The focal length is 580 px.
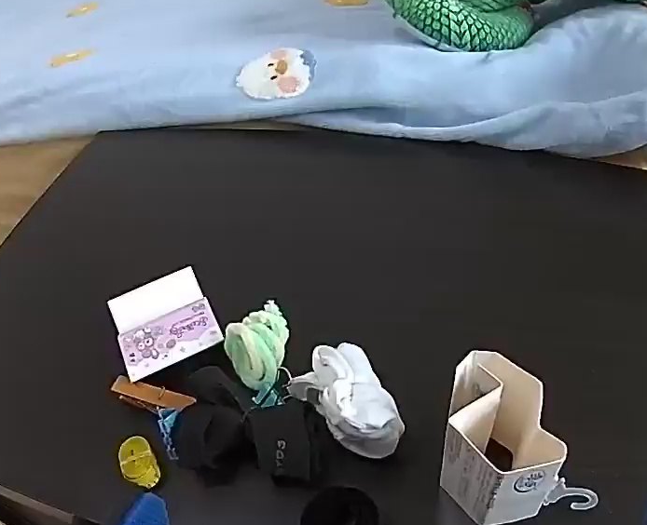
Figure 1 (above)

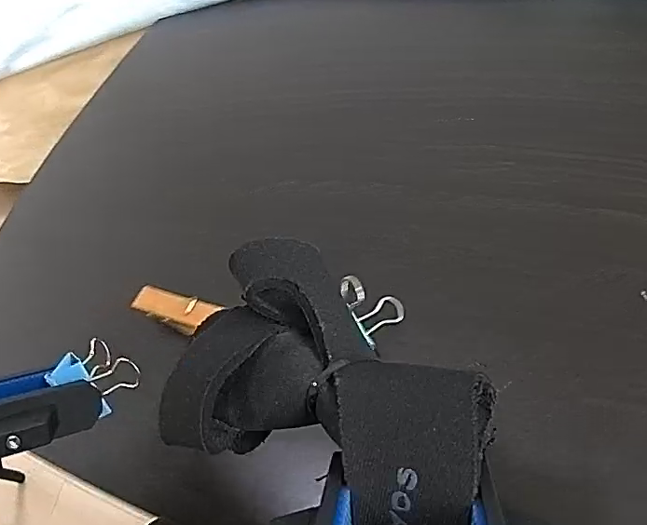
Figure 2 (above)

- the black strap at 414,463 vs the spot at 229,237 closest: The black strap at 414,463
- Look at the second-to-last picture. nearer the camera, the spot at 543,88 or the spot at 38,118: The spot at 543,88
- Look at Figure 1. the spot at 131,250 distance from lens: 44.2 cm
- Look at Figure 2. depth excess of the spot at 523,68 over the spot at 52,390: 11.4 cm
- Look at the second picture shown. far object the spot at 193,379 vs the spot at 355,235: The spot at 355,235
